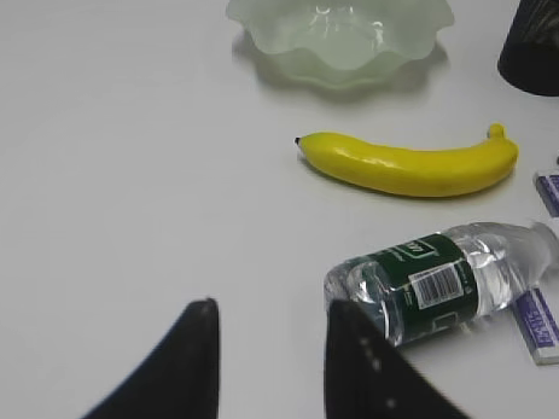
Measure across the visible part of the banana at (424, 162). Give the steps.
Real size ≈ 16.0 cm
Edges: (315, 168), (517, 157)
Size in the image = sqrt((517 - 315)^2 + (168 - 157)^2) = 202 px
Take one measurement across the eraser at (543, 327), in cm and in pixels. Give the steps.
Real size ≈ 2.2 cm
Edges: (524, 336), (554, 322)
Size in the image = sqrt((554 - 524)^2 + (336 - 322)^2) = 33 px
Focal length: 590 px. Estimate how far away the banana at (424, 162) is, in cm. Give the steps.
Depth = focal length * real size / size in the image = 590 * 16.0 / 202 = 46.7 cm
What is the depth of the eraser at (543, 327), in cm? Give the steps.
Depth = focal length * real size / size in the image = 590 * 2.2 / 33 = 39.3 cm
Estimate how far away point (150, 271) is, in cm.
42.3
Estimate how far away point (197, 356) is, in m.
0.09
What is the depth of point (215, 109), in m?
0.55
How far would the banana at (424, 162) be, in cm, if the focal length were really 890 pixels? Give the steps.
Depth = focal length * real size / size in the image = 890 * 16.0 / 202 = 70.5 cm
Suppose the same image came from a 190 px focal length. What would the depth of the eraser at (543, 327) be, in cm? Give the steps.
Depth = focal length * real size / size in the image = 190 * 2.2 / 33 = 12.7 cm
